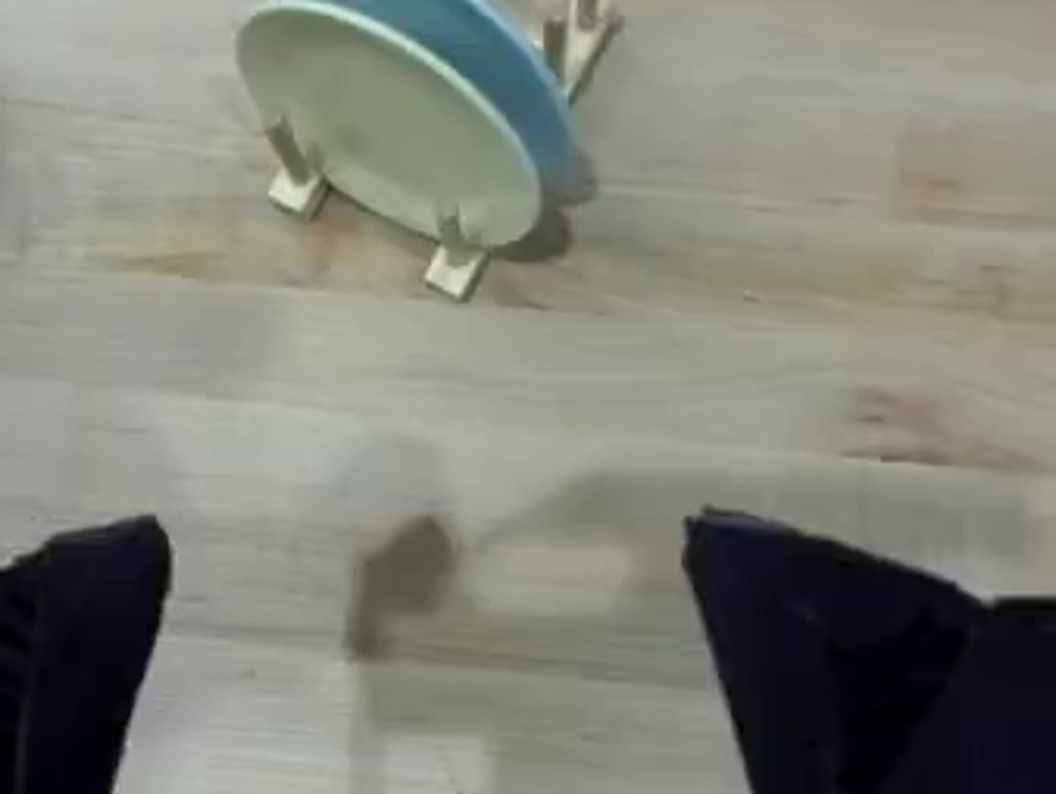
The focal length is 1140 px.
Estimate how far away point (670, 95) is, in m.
0.442
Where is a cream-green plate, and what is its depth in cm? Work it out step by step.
Pixel: (388, 117)
Endpoints: (248, 19), (528, 229)
Apparent size = √((528 - 248)² + (229 - 19)²) = 350 px
Real size ≈ 11.1 cm
Depth = focal length · real size / apparent size = 1140 · 11.1 / 350 = 36.2 cm
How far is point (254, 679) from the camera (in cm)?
43.0
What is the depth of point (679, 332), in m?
0.433
